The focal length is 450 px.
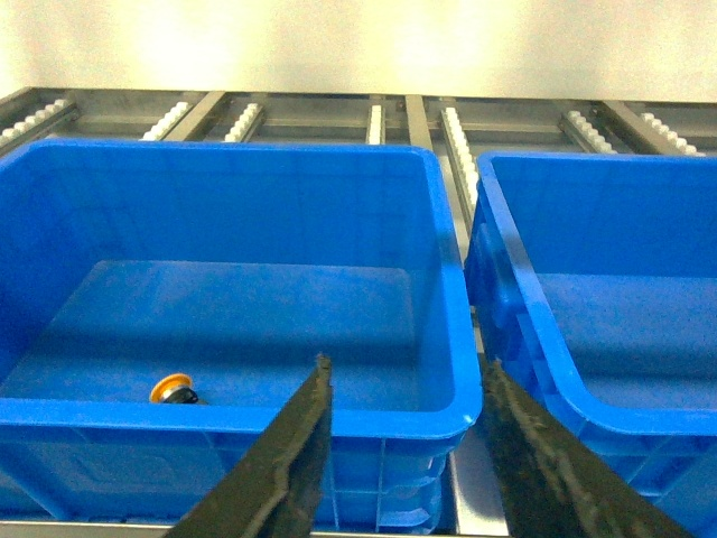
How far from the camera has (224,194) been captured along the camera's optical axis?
497 mm

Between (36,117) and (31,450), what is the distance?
99.8cm

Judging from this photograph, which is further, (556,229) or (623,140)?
(623,140)

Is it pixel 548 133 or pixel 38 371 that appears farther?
pixel 548 133

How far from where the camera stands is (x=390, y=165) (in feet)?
1.536

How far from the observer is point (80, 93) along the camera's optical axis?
1.070 metres

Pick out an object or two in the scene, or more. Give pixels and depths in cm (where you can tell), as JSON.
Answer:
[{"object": "blue box", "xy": [225, 418]}, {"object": "yellow button", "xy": [174, 388], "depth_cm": 40.6}]

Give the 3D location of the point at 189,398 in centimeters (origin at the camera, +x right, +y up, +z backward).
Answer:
(-15.5, -10.3, -39.8)

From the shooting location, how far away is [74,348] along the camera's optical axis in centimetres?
47.1

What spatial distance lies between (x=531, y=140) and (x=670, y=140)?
0.889 feet

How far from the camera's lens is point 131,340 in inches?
18.95

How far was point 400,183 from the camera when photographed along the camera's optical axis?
1.577 ft

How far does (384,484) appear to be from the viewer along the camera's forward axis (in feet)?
0.891

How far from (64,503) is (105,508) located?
2.7cm

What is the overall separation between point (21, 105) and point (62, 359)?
0.874 m

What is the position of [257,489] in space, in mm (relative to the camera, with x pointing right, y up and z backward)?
(-16, -30, -65)

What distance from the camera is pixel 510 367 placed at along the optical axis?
0.342 m

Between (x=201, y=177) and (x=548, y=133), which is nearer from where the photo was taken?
(x=201, y=177)
